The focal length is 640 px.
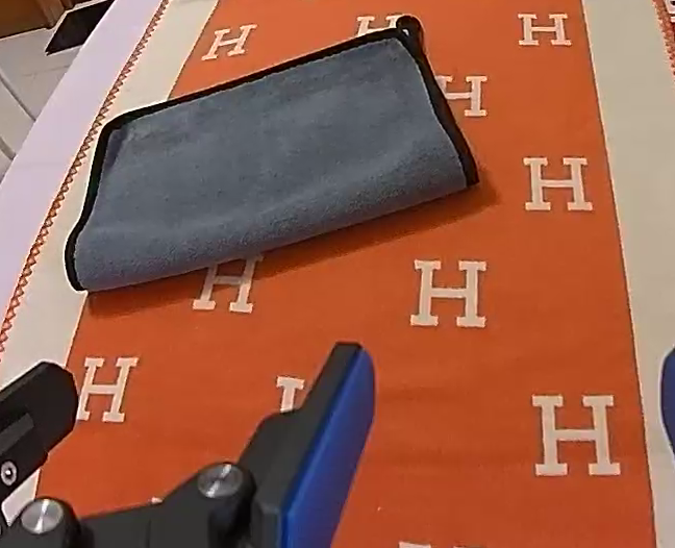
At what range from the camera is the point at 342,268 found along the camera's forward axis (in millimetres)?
413

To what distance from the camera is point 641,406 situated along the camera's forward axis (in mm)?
313

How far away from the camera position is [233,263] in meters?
0.437

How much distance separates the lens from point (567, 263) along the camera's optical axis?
1.221ft

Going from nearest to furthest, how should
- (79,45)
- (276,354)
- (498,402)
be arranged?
1. (498,402)
2. (276,354)
3. (79,45)

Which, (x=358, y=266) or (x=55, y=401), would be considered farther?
(x=358, y=266)

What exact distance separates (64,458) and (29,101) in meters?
2.019

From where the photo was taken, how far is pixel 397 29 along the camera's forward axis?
1.635ft

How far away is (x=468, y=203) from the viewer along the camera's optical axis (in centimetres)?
41.5

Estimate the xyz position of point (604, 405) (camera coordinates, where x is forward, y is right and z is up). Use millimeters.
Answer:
(319, 140, -75)

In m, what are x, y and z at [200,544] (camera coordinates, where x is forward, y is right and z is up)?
(0.077, -0.019, -0.035)

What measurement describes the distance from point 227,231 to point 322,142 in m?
0.099

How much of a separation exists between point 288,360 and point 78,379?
6.22 inches

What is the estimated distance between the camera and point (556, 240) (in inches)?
15.09

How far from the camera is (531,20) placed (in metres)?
0.506

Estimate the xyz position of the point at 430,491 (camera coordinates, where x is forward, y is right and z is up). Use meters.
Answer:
(0.323, 0.044, -0.115)

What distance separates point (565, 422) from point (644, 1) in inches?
15.79

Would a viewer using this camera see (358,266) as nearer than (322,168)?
Yes

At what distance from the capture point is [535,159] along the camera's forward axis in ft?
1.381

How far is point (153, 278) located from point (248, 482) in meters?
0.368

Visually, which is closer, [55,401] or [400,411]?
[55,401]

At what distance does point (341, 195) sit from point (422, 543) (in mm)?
220

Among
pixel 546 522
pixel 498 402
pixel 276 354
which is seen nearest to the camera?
pixel 546 522
